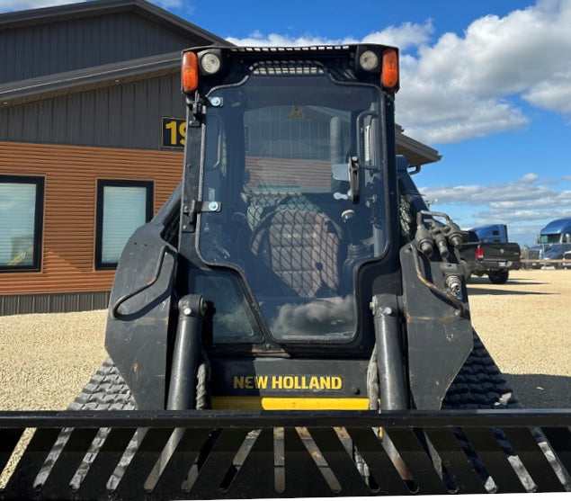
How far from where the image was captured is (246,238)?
114 inches

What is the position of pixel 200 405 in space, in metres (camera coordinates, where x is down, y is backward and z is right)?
(0.74, -2.41, -0.41)

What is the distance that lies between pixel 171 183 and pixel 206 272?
9266mm

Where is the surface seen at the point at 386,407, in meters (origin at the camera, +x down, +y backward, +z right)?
(0.72, -2.32, 0.47)

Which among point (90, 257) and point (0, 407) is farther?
point (90, 257)

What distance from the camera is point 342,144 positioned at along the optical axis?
9.91 ft

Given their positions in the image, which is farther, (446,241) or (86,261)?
(86,261)

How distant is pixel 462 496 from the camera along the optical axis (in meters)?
1.64

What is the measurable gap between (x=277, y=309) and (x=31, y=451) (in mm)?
1293

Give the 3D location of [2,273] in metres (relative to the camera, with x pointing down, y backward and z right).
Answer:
(0.47, -10.10, -5.70)

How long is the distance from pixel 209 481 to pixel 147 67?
10536 mm

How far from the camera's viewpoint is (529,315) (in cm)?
1130

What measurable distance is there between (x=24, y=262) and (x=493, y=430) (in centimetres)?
1045

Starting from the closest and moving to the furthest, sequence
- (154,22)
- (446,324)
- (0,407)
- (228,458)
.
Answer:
(228,458), (446,324), (0,407), (154,22)

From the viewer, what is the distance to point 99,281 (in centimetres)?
1097

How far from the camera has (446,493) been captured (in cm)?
181

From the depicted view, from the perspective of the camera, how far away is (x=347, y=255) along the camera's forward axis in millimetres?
2842

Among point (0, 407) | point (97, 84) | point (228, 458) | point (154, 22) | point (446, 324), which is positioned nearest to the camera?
point (228, 458)

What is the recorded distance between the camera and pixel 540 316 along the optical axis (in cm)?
1124

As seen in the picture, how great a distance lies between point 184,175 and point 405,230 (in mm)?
1495

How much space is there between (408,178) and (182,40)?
44.8ft

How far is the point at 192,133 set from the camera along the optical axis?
9.61ft
